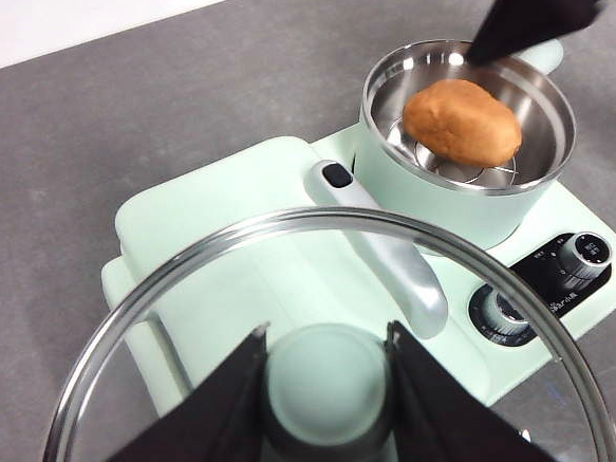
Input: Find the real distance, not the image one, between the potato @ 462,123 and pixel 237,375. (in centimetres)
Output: 30.3 centimetres
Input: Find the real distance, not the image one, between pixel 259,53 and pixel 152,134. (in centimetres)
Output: 17.2 centimetres
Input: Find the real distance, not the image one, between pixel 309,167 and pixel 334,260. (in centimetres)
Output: 8.7 centimetres
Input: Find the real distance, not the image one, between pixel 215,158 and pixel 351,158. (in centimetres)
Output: 15.3 centimetres
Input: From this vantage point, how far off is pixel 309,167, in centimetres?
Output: 38.6 centimetres
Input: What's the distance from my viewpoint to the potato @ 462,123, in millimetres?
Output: 354 millimetres
